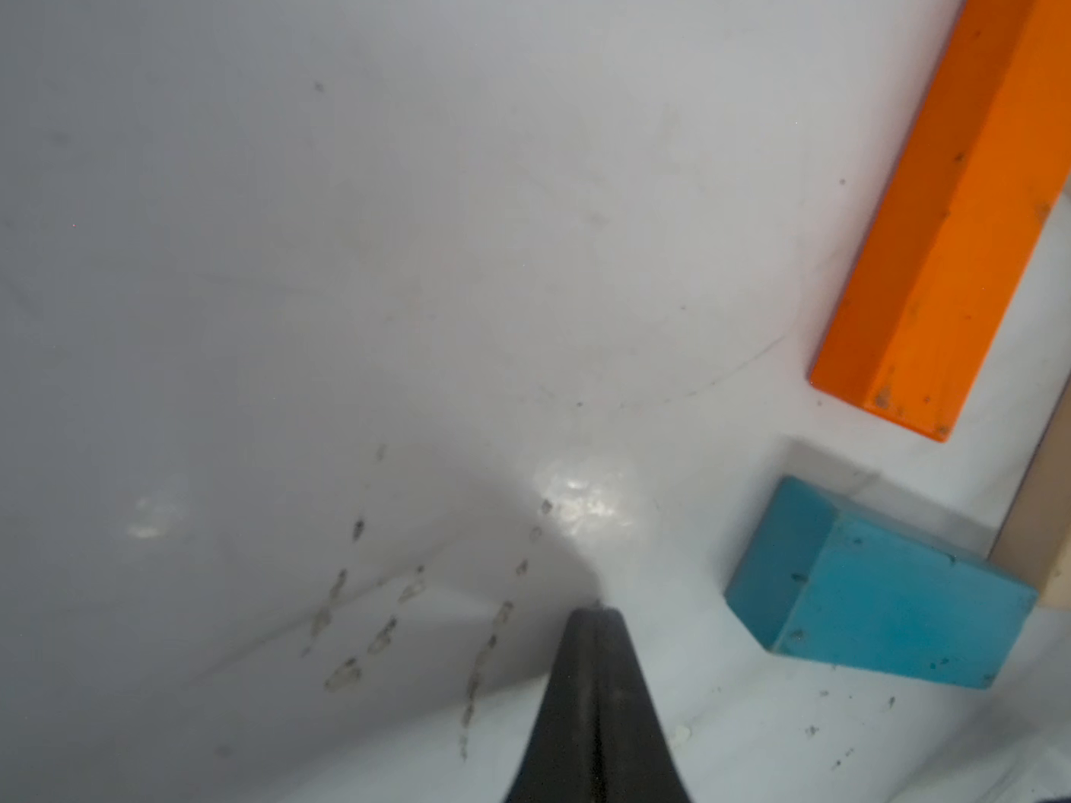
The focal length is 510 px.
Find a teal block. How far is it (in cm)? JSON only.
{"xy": [892, 603], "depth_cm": 10.7}
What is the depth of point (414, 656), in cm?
8.5
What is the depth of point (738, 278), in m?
0.09
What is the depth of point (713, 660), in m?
0.11
